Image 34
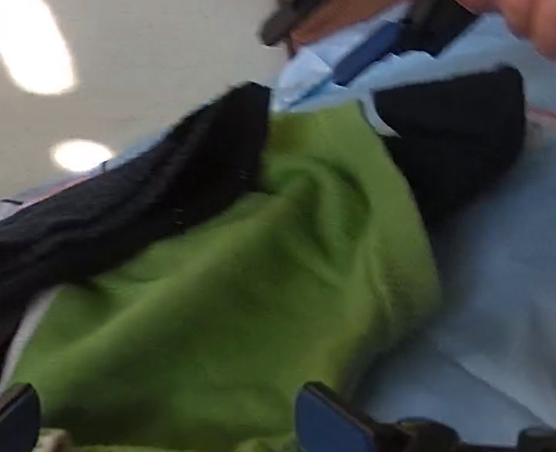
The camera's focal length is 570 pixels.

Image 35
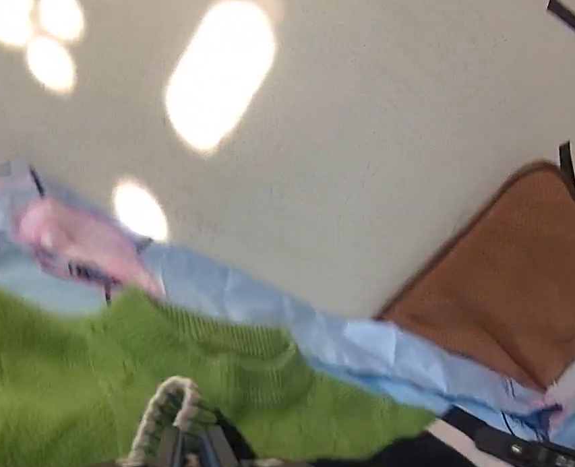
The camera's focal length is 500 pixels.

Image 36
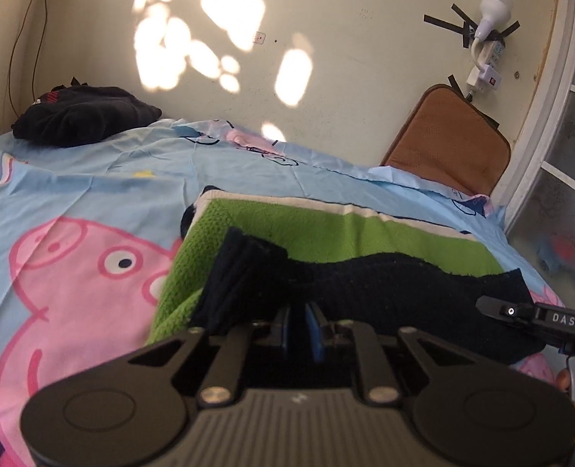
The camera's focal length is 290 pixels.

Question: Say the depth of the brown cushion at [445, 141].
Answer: 56.6 cm

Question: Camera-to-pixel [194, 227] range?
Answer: 17.5 cm

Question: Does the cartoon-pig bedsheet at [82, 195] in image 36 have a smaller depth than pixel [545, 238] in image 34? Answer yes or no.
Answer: yes

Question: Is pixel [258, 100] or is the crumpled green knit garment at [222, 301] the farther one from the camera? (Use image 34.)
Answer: pixel [258, 100]

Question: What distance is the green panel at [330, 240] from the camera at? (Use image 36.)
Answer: 21.8 cm

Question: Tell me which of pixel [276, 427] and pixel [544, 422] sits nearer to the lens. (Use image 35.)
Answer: pixel [276, 427]

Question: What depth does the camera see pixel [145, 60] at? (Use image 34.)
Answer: 55.9 cm

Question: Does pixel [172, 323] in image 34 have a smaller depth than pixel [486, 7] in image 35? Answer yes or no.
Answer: yes

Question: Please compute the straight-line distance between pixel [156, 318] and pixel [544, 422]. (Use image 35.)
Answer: 50.7 cm

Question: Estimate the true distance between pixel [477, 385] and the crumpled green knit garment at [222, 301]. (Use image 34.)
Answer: 11.0 cm

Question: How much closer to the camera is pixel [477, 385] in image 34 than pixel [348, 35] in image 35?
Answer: 16.4 cm

